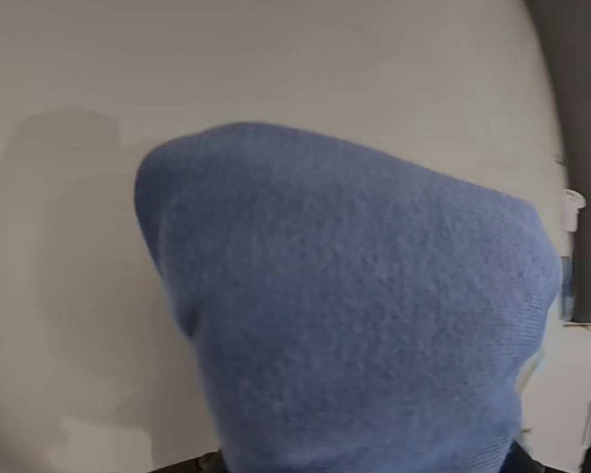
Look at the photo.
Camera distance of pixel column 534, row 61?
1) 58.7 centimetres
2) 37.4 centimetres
1
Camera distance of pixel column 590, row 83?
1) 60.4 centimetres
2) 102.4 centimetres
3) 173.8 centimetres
1
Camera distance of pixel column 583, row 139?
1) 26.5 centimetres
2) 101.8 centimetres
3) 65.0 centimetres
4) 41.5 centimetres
3
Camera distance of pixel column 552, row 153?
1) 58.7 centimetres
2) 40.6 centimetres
1
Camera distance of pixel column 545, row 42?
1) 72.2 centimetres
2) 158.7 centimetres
1
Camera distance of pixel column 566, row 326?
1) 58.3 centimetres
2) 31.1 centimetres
1
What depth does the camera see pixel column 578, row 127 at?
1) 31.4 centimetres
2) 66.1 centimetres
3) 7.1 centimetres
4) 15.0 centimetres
2
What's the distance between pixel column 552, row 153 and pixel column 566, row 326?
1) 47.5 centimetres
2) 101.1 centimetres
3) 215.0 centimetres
1
